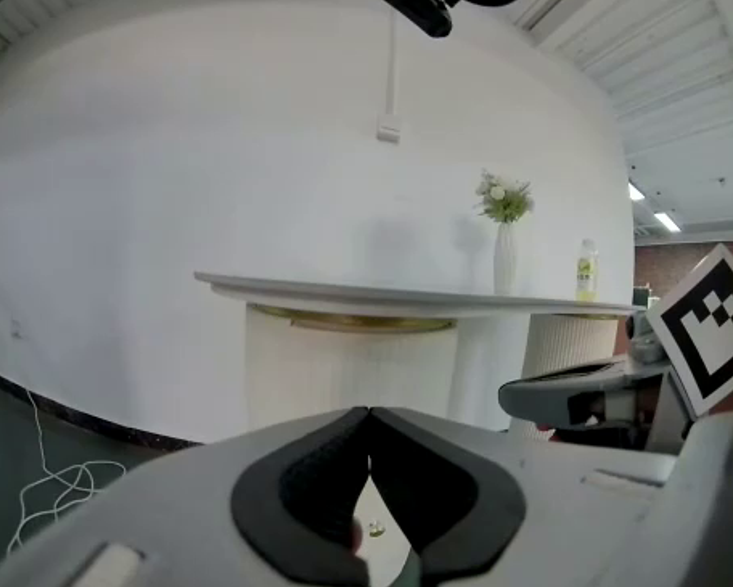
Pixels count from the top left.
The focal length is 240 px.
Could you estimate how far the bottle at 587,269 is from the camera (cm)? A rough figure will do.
approx. 62 cm
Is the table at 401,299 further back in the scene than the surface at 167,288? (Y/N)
N
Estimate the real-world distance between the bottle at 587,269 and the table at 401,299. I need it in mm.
approx. 808 mm
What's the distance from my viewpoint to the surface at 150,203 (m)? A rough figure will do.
approx. 0.67 m
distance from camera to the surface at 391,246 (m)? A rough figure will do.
approx. 0.86 m
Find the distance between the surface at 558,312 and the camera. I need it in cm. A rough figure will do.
approx. 40 cm
